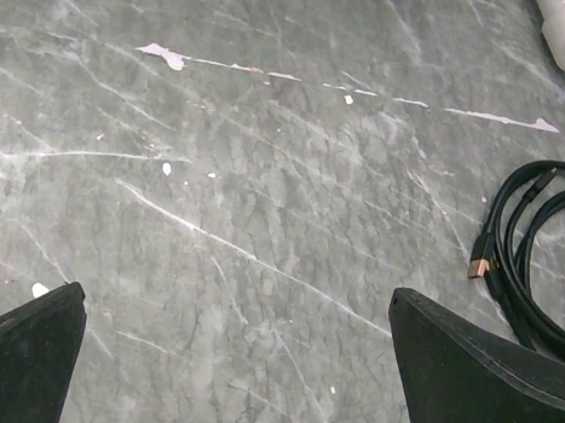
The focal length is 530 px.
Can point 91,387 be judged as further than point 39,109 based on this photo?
No

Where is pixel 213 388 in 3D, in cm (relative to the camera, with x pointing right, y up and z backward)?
(-4.0, -10.3, -29.9)

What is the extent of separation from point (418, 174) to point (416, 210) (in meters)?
0.028

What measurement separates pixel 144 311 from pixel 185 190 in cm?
8.1

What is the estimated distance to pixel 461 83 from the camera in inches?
16.51

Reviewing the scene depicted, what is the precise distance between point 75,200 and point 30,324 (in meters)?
0.214

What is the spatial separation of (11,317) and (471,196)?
0.339 metres

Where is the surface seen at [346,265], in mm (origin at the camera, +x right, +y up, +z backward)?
(41, -36, -345)

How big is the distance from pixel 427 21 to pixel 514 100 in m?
0.094

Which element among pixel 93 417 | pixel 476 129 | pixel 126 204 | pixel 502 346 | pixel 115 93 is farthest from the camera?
pixel 476 129

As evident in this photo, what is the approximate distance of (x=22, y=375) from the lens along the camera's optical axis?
0.108 meters

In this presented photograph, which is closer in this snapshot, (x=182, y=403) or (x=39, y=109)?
(x=182, y=403)

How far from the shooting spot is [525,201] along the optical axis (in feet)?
1.276

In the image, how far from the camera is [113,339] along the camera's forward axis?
11.53 inches

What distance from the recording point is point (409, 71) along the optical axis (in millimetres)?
410

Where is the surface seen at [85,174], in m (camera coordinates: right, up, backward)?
(-0.122, 0.023, -0.320)

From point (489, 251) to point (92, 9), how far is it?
1.041ft

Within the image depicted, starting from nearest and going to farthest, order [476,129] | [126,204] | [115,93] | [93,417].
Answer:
[93,417], [126,204], [115,93], [476,129]

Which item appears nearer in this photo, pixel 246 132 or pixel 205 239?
pixel 205 239

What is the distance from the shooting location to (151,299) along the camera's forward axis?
0.306 m

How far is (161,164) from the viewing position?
33.4 centimetres

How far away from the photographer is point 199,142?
1.136ft

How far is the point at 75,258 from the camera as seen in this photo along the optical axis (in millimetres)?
302
